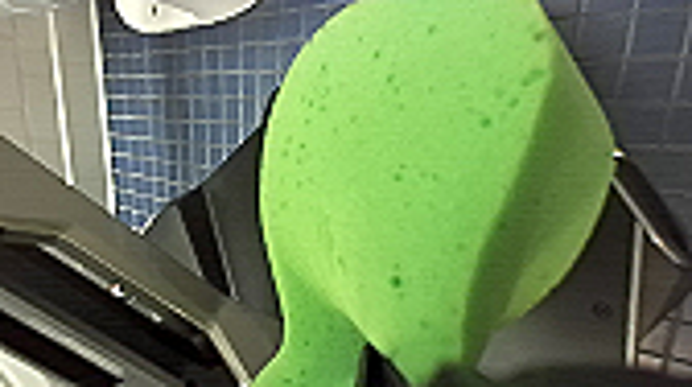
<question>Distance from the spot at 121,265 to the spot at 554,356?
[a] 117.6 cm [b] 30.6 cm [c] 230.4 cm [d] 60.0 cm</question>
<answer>b</answer>
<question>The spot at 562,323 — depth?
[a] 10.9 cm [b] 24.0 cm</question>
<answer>b</answer>
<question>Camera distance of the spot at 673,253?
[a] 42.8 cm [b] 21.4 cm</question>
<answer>b</answer>
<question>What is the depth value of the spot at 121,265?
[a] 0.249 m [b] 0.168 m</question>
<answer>a</answer>
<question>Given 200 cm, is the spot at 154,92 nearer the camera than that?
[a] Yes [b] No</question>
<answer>a</answer>
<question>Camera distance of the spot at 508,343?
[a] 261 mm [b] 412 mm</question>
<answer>a</answer>
